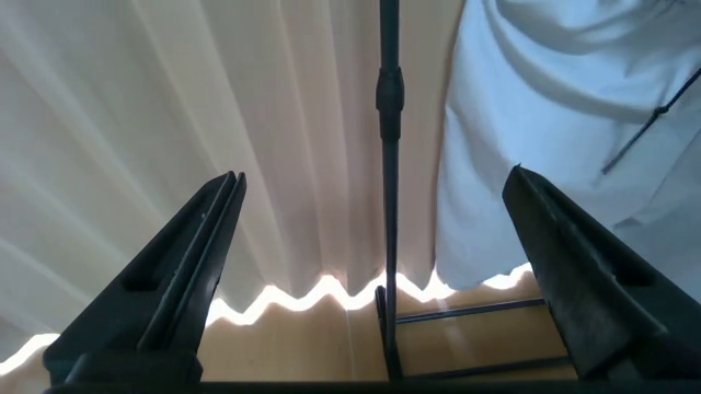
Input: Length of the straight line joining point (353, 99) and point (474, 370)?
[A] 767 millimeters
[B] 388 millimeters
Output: [A]
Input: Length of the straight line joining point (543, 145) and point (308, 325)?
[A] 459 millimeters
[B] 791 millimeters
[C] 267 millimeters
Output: [B]
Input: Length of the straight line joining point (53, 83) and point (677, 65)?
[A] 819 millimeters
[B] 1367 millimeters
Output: [A]
